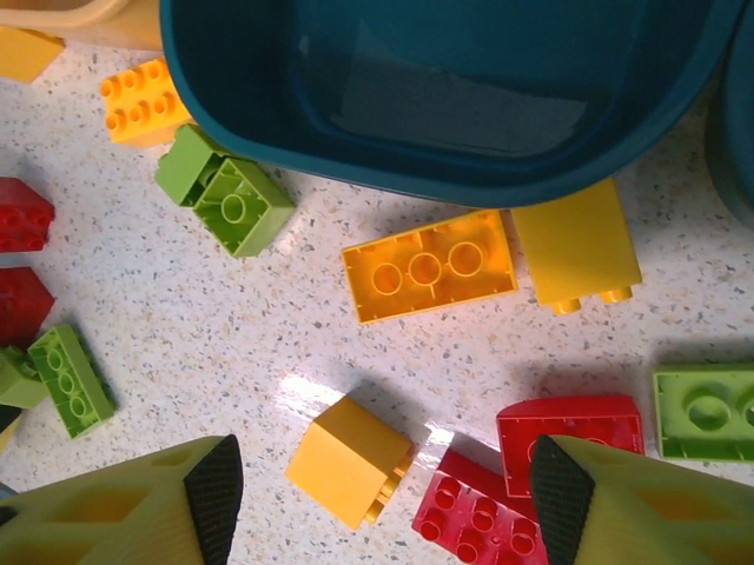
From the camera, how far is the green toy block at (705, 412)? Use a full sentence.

The camera sees the green toy block at (705, 412) at a depth of 156 mm.

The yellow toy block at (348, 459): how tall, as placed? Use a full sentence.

In this pose, the height of the yellow toy block at (348, 459) is 31 mm.

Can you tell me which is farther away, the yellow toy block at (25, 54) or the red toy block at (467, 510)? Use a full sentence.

Between the yellow toy block at (25, 54) and the red toy block at (467, 510), the more distant from the lens is the yellow toy block.

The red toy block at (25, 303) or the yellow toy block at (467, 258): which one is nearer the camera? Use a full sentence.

Of the two, the red toy block at (25, 303) and the yellow toy block at (467, 258), the one nearest the camera is the yellow toy block.

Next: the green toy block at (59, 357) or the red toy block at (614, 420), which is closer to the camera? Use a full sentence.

Checking the green toy block at (59, 357) against the red toy block at (614, 420), the one with less depth is the red toy block.

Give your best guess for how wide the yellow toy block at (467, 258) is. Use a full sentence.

The breadth of the yellow toy block at (467, 258) is about 30 mm.

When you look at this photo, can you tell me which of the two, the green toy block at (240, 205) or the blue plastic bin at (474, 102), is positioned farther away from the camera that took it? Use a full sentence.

Checking the green toy block at (240, 205) against the blue plastic bin at (474, 102), the farther from the camera turns out to be the green toy block.

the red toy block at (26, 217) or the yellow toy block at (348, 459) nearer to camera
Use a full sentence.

Of the two, the red toy block at (26, 217) and the yellow toy block at (348, 459), the one nearest the camera is the yellow toy block.

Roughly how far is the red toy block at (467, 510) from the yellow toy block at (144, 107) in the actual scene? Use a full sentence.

Taking depth into account, the red toy block at (467, 510) and the yellow toy block at (144, 107) are 231 mm apart.

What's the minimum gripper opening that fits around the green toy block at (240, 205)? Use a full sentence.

The green toy block at (240, 205) measures 37 mm across.

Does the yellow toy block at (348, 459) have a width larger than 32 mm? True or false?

true

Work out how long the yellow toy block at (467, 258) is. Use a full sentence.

The actual length of the yellow toy block at (467, 258) is close to 63 mm.

